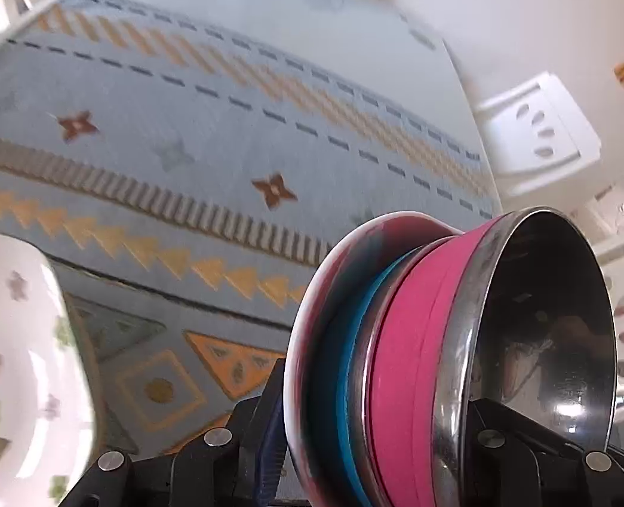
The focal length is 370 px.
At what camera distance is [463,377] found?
0.214 ft

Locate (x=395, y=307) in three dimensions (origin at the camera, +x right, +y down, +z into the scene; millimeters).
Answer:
(21, 14, 91)

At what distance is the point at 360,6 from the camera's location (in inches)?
28.07

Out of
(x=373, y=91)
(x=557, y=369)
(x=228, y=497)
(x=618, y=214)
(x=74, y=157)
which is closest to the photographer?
(x=228, y=497)

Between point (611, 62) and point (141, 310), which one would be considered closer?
point (141, 310)

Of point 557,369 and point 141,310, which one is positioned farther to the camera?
point 141,310

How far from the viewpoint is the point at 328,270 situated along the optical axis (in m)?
0.10

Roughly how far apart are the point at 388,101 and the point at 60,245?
0.47m

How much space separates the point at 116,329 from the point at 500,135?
95.6cm

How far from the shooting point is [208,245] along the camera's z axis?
0.901 feet

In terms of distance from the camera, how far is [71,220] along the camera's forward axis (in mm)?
232

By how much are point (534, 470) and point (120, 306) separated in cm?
24.3

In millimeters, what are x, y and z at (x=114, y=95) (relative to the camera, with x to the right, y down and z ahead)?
(-196, -154, 299)

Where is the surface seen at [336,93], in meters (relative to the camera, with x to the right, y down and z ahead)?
(0.028, -0.214, 0.458)

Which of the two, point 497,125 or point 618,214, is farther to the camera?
point 618,214

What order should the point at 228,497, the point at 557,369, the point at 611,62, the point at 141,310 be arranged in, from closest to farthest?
the point at 228,497
the point at 557,369
the point at 141,310
the point at 611,62

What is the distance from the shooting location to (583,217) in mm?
3106

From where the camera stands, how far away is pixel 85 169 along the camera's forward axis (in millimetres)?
254

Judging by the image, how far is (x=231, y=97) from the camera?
36.5 cm

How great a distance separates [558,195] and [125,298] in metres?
1.68

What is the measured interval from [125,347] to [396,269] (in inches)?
7.49

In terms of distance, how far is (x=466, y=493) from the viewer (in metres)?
0.06
